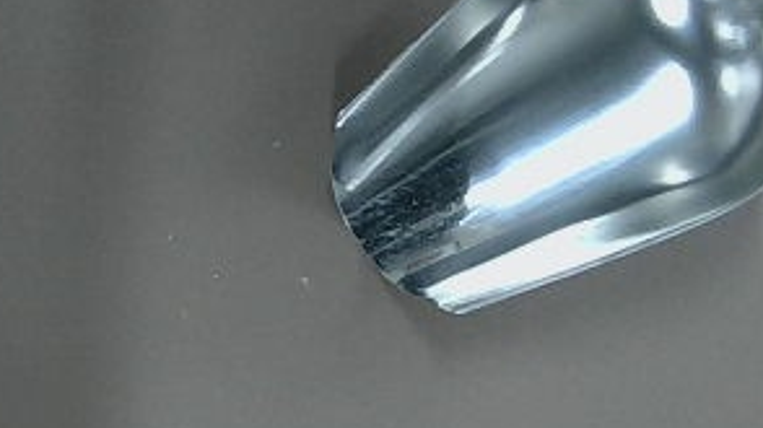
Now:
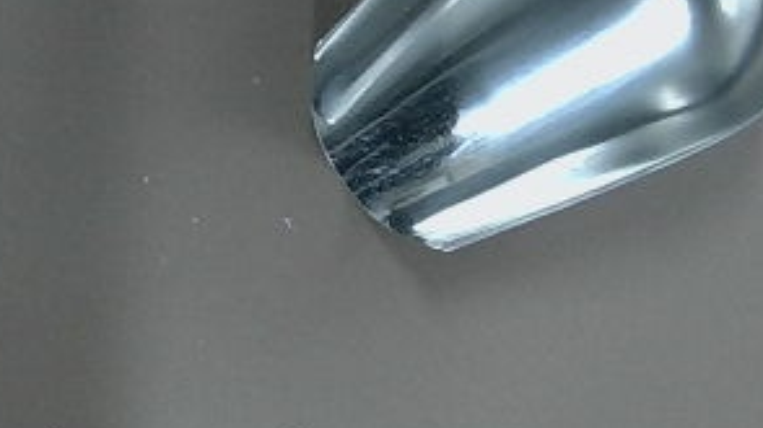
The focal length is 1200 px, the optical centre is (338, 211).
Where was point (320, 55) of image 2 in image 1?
[341, 123]
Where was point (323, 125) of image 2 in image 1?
[341, 190]
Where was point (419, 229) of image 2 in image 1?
[432, 292]
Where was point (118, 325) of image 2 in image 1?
[139, 377]
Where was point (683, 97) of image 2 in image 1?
[686, 171]
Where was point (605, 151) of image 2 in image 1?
[610, 222]
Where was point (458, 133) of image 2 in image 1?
[470, 200]
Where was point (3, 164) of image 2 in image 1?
[33, 219]
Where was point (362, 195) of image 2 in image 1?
[377, 258]
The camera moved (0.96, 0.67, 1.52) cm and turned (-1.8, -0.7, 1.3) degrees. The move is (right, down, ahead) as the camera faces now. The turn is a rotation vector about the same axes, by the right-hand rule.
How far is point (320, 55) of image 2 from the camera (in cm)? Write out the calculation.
Match in image 1: (341, 123)
Lens distortion: small
Corrected for the turn = (341, 123) rotated by (1.8, 0.7, -1.3) degrees = (353, 85)
Disparity in x = 353 − 320 = 33 px
Pixels from centre = 353 − 338 = 15 px
Depth = (focal length × move right − pixels from centre × move ahead) ÷ disparity = (1200 × 0.96 − 15 × 1.52) ÷ 33 = (1152 − 22.8) ÷ 33 = 1129.2 ÷ 33 = 34.2 cm
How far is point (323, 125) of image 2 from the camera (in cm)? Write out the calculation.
Match in image 1: (341, 190)
Lens distortion: small
Corrected for the turn = (341, 190) rotated by (1.8, 0.7, -1.3) degrees = (355, 152)
Disparity in x = 355 − 323 = 32 px
Pixels from centre = 355 − 338 = 17 px
Depth = (focal length × move right − pixels from centre × move ahead) ÷ disparity = (1200 × 0.96 − 17 × 1.52) ÷ 32 = (1152 − 25.84) ÷ 32 = 1126.16 ÷ 32 = 35.2 cm
